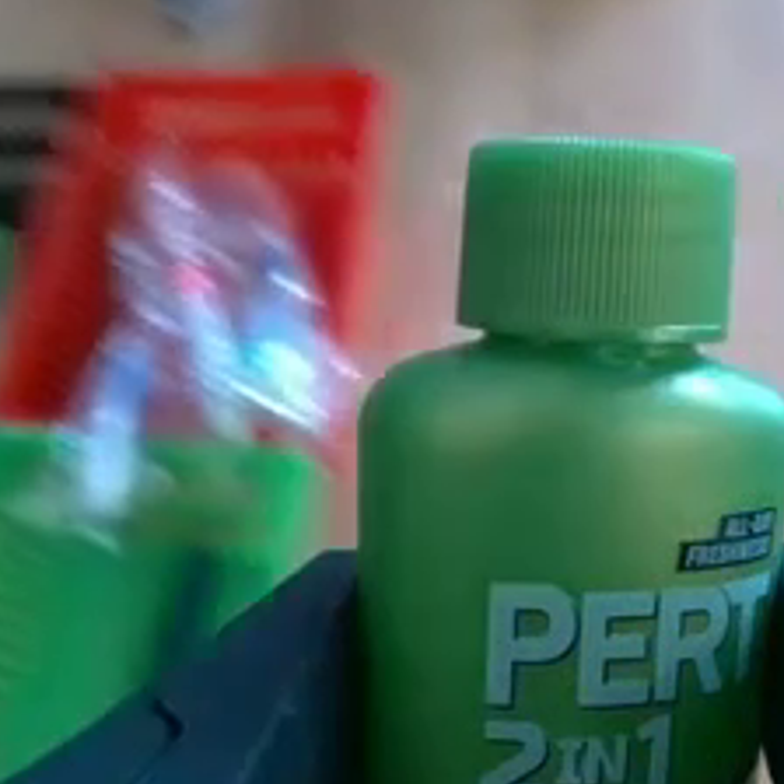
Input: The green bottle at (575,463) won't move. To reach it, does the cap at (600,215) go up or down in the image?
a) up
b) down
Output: b
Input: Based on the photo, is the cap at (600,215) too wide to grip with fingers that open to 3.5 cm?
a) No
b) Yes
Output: a
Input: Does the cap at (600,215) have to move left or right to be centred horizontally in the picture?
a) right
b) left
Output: b
